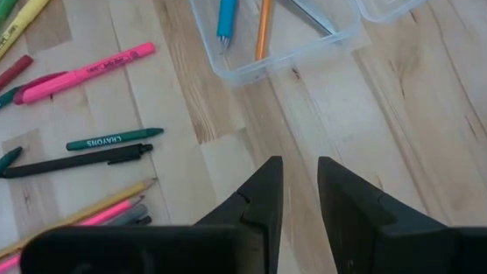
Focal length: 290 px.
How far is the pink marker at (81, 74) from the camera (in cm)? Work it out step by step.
Real size ≈ 14.0 cm
Edges: (14, 101), (154, 45)
Size in pixels = sqrt((154 - 14)^2 + (101 - 45)^2) = 151 px
Distance = focal length * real size / size in pixels = 290 * 14.0 / 151 = 26.9 cm
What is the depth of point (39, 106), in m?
0.27
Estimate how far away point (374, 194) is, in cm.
7.4
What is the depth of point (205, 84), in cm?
26.0
